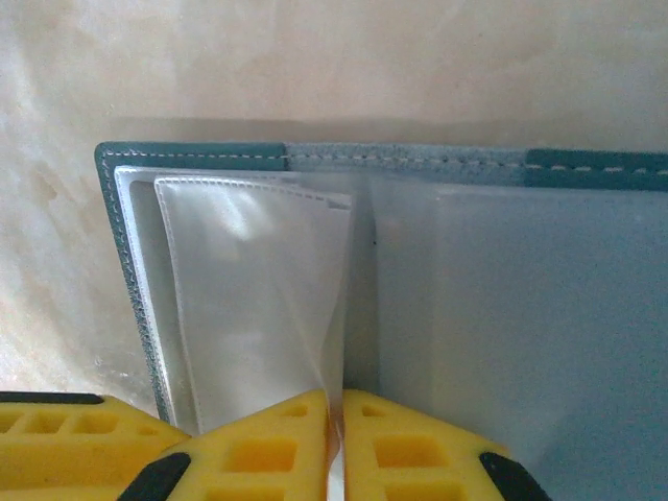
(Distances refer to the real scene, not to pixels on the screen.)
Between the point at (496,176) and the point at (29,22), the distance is 12.9 cm.
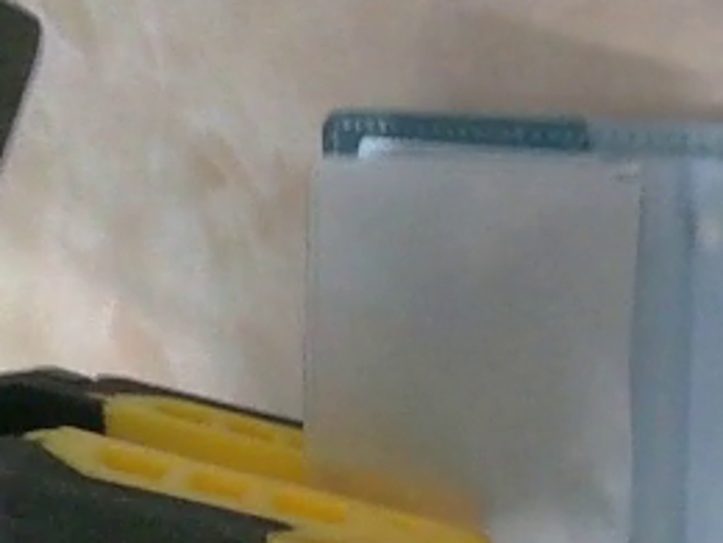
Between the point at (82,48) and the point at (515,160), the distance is 13.9 cm.
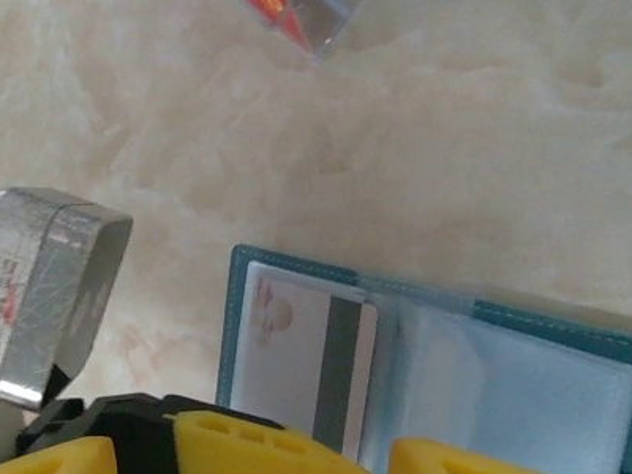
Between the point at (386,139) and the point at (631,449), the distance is 11.8 cm.
